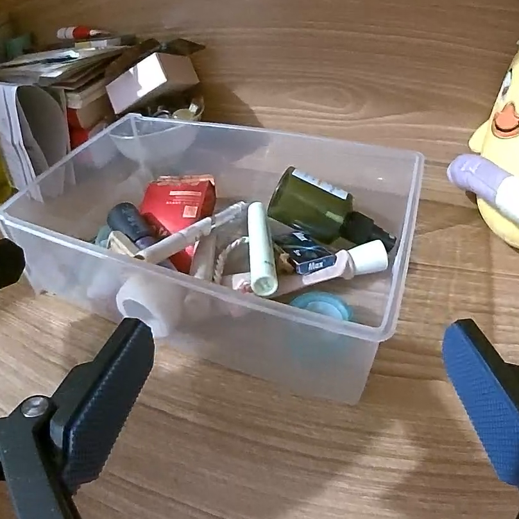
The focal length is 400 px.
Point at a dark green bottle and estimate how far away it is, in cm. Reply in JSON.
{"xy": [308, 203], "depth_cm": 27.7}
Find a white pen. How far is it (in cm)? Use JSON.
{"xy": [179, 240], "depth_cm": 24.8}
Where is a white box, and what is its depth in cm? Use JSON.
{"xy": [158, 76], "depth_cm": 34.4}
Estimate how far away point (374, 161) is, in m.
0.281
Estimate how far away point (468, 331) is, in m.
0.092
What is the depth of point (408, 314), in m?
0.247
